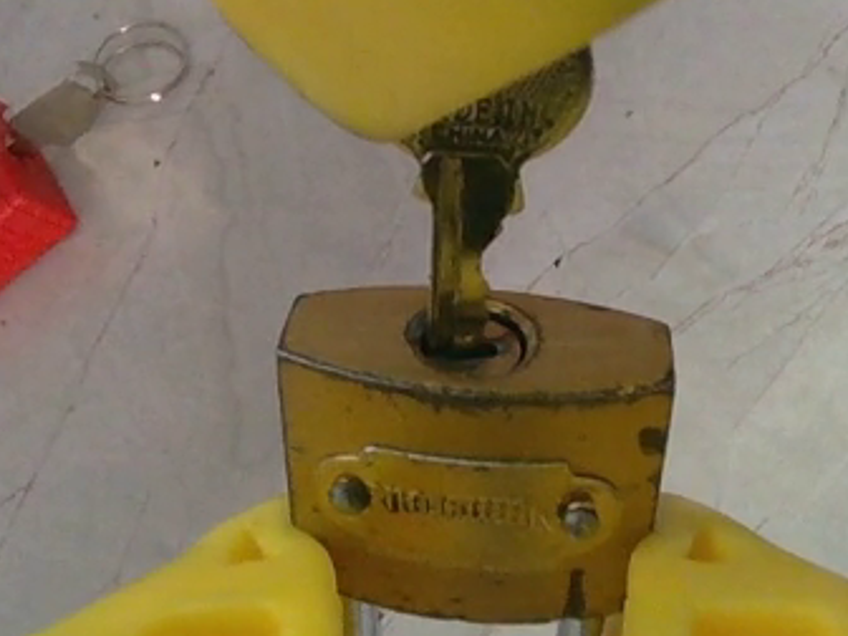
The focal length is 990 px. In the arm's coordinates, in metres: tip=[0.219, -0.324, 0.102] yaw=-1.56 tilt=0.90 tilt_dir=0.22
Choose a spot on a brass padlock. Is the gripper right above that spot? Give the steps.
Brass padlock: at (473, 455)
Going straight down, the gripper lands at: (483, 567)
Offset right in the image ≈ 0.006 m
Offset up in the image ≈ 0.007 m
Image right, in the arm's axes = (cos(yaw), sin(yaw)) = (cos(-1.56), sin(-1.56)) = (0.011, -1.000)
Image up, in the arm's axes = (-sin(yaw), cos(yaw)) = (1.000, 0.011)
Move = offset right · image right + offset up · image up = 0.006 · (0.011, -1.000) + 0.007 · (1.000, 0.011) = (0.007, -0.006) m
Goal = tip + move = (0.219, -0.324) + (0.007, -0.006) = (0.226, -0.330) m
Length of the move = √(0.007² + (-0.006)²) = 0.009 m
Lined up (within 0.02 m)? 0.009 < 0.02, so yes
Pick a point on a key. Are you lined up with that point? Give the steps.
Key: at (463, 228)
Going straight down, the gripper lands at: (483, 567)
Offset right in the image ≈ 0.008 m, ignoring height (the point only appears left of the landing spot because of the viewpoint)
Offset up in the image ≈ 0.021 m
Image right, in the arm's axes = (cos(yaw), sin(yaw)) = (cos(-1.56), sin(-1.56)) = (0.011, -1.000)
Image up, in the arm's axes = (-sin(yaw), cos(yaw)) = (1.000, 0.011)
Move = offset right · image right + offset up · image up = 0.008 · (0.011, -1.000) + 0.021 · (1.000, 0.011) = (0.021, -0.008) m
Goal = tip + move = (0.219, -0.324) + (0.021, -0.008) = (0.240, -0.332) m
Length of the move = √(0.021² + (-0.008)²) = 0.022 m
Lined up (within 0.02 m)? 0.022 ≥ 0.02, so no
